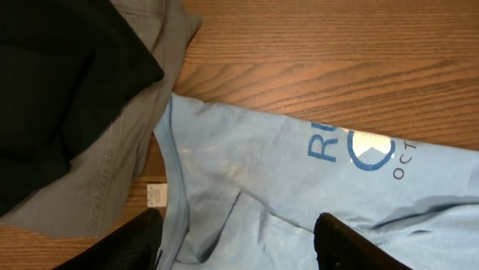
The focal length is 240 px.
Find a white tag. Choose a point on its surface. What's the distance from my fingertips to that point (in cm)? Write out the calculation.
Where the fingertips would meet: pixel (238, 222), depth ≈ 9.5 cm
White tag: pixel (157, 193), depth ≈ 27.6 cm
Forward = object depth - fingertip depth = 27.6 - 9.5 = 18.1 cm
Right of the fingertips ≈ -9.4 cm
Down from the fingertips ≈ 3.2 cm
Total distance = sqrt(forward^2 + right^2 + down^2) = sqrt(18.1^2 + (-9.4)^2 + 3.2^2) = 20.6 cm
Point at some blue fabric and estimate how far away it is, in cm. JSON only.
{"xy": [265, 169], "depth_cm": 28.2}
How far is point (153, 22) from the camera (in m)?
0.204
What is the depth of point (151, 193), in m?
0.276
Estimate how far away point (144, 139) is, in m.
0.229
